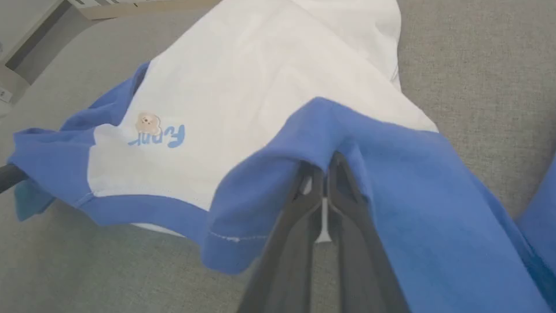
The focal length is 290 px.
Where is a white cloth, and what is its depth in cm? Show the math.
Location: (292, 44)
Opposite edges: (95, 141), (398, 37)
Size in the image = √((398 - 95)² + (141 - 37)²) = 320 px
Actual size ≈ 29.6 cm
Distance from the camera = focal length · actual size / size in the image = 290 · 29.6 / 320 = 26.8 cm
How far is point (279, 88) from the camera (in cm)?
24.7
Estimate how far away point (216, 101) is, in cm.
26.6
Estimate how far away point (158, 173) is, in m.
0.24
